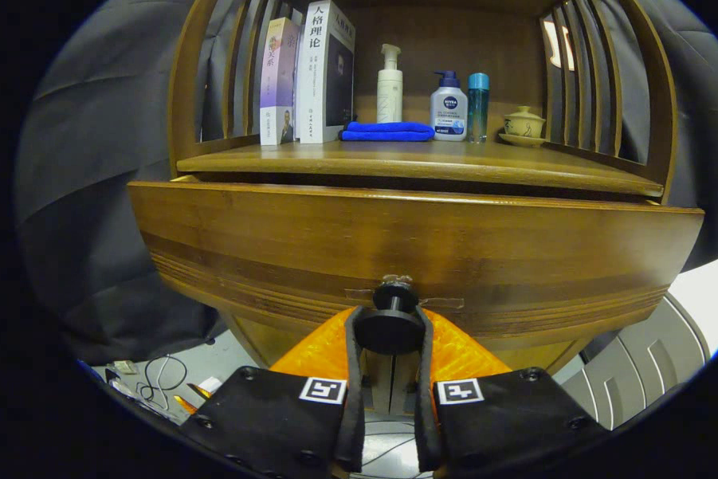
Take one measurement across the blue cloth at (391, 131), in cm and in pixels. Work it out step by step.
True span ≈ 13.3 cm
Opposite edges: (342, 131), (433, 131)
Span in the image = 433 - 342 = 91 px
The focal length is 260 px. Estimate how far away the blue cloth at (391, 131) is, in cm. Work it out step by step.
Distance = focal length * true span / span in the image = 260 * 13.3 / 91 = 38.0 cm
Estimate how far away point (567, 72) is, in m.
0.328
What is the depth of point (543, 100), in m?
0.447
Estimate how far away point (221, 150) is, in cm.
29.3
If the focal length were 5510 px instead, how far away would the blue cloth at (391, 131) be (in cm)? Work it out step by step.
Distance = focal length * true span / span in the image = 5510 * 13.3 / 91 = 805.3 cm
